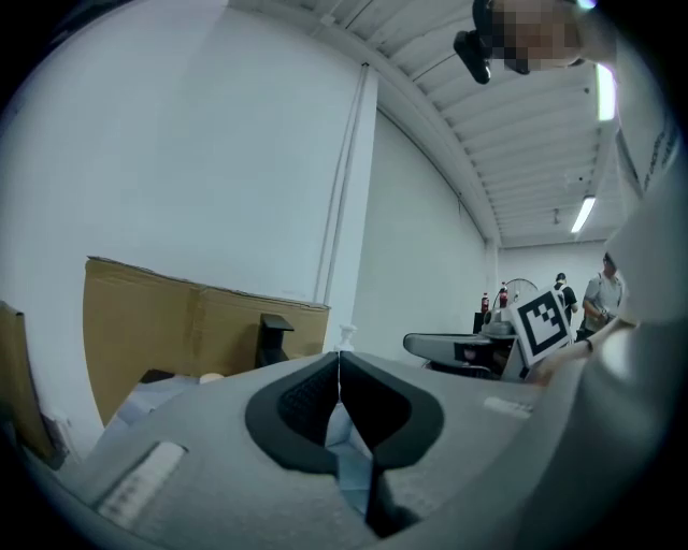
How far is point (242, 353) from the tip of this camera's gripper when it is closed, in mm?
316

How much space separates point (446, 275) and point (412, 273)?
0.657m

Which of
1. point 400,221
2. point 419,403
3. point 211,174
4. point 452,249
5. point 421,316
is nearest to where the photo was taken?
point 419,403

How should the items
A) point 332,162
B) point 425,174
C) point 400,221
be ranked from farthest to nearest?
point 425,174 > point 400,221 > point 332,162

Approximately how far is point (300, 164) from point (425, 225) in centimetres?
112.2

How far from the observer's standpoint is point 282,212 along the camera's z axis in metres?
0.405

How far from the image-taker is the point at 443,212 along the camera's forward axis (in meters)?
1.482

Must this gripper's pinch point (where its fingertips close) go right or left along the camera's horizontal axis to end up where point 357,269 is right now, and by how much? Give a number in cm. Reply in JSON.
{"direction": "right", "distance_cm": 3.8}

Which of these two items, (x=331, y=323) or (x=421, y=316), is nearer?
(x=331, y=323)

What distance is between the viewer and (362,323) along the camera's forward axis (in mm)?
806

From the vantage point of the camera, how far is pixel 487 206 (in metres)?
2.181

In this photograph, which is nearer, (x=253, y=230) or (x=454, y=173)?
(x=253, y=230)

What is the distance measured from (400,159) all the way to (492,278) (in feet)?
11.197

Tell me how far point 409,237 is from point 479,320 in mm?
787

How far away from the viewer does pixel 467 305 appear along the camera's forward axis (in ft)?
6.162

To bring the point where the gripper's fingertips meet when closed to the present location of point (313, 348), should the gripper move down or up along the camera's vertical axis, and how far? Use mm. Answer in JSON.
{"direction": "down", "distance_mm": 137}

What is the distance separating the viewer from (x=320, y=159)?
478mm

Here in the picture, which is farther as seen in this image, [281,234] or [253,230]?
[281,234]

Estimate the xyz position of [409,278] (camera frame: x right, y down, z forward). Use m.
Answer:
(0.447, 0.032, 1.048)

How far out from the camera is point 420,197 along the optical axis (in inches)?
47.74

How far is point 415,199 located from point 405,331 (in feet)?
3.292

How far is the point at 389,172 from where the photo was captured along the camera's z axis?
986mm

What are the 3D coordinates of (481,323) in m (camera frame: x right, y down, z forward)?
(0.973, 0.352, 0.912)

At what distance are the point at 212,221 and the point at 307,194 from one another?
0.883 feet

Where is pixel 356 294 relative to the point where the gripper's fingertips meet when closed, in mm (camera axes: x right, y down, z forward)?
(59, 49, 676)

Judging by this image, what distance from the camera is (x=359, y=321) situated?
79.4 cm

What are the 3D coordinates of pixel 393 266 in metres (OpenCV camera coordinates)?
(0.311, -0.043, 0.957)
